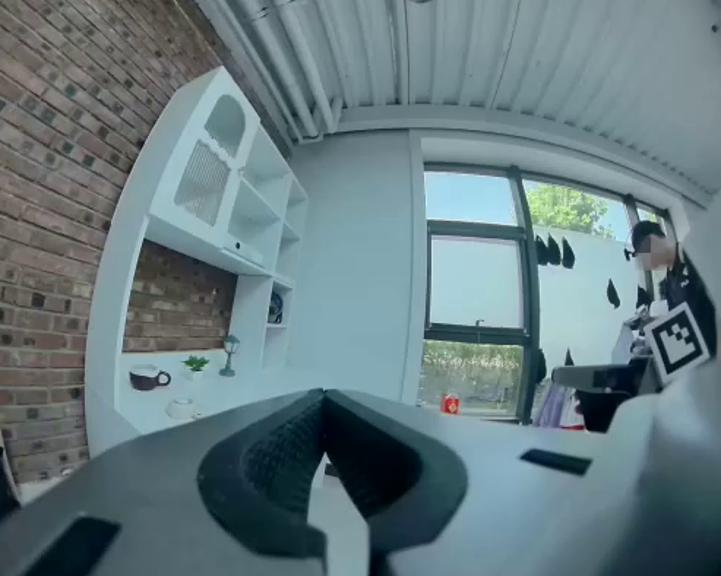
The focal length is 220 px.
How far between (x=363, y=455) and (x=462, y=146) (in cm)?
232.9

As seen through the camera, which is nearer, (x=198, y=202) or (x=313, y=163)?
(x=198, y=202)

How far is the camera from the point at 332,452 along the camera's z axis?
9.7cm

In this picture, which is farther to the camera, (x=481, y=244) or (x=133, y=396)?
(x=481, y=244)

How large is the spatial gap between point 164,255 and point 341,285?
3.429 feet

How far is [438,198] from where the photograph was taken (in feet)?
6.286

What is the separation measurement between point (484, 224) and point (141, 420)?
2.329 meters

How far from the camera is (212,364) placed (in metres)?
0.874

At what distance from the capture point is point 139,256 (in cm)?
58.6

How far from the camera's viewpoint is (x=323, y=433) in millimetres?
101

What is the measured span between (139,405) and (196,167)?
0.737 metres

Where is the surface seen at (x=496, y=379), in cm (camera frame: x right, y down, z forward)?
(116.8, 76.7, 171.9)

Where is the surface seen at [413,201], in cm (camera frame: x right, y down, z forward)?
(40.2, -63.7, 157.5)

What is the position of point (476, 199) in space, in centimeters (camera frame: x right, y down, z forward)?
(108.5, -79.5, 189.3)

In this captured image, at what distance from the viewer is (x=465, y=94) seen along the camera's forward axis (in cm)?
147.7

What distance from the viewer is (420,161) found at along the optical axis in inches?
64.53

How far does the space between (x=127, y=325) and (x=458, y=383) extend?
84.82 inches

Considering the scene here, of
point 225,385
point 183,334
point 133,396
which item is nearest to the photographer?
point 133,396

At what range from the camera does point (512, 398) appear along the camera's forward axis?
1684 millimetres

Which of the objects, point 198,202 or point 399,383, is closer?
point 198,202

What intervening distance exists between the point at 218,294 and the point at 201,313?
16.1cm

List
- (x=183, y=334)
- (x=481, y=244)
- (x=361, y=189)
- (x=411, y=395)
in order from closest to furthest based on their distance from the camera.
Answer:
(x=183, y=334)
(x=411, y=395)
(x=361, y=189)
(x=481, y=244)

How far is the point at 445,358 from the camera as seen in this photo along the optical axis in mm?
1771
